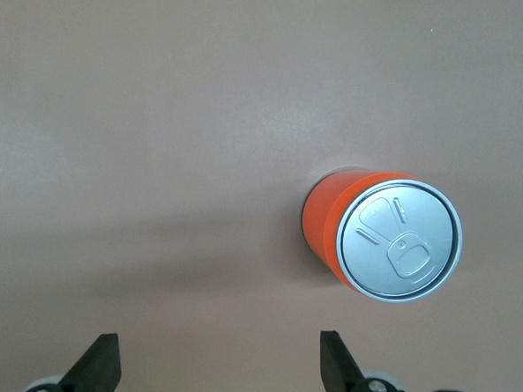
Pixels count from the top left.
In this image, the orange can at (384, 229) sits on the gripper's right.
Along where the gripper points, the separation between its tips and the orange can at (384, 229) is 272 millimeters.
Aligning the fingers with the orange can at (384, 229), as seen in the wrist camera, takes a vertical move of 7 millimeters up.
